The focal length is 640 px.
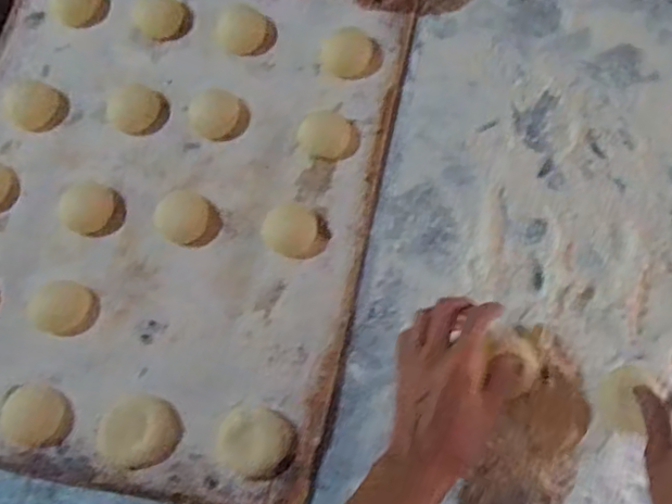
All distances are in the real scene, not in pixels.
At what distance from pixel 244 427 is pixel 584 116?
0.41 meters

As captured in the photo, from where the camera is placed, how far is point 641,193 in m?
0.54

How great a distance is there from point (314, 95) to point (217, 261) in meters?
0.18

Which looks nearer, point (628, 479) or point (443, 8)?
point (628, 479)

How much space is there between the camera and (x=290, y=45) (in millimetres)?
649

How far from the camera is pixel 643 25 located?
0.58 meters

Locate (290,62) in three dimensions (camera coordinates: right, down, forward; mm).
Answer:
(-42, -188, 644)

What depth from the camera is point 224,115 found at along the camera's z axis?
2.071ft

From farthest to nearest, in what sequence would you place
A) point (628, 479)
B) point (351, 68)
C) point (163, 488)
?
point (351, 68) > point (163, 488) > point (628, 479)

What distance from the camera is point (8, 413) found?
1.964 feet

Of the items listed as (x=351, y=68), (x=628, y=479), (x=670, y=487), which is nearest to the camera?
(x=670, y=487)

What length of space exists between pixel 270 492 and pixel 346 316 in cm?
15.4

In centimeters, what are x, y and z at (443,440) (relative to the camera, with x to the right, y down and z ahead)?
(7.7, 13.2, 44.5)

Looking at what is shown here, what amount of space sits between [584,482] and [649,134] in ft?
1.05

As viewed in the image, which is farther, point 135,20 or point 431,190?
point 135,20

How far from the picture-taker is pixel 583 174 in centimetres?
55.7

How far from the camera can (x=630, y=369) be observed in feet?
1.65

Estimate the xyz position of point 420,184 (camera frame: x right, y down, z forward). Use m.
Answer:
(0.080, -0.063, 0.587)

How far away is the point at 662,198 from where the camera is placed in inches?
21.10

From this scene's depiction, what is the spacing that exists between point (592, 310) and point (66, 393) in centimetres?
45.8

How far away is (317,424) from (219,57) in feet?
1.21

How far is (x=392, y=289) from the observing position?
1.870 ft
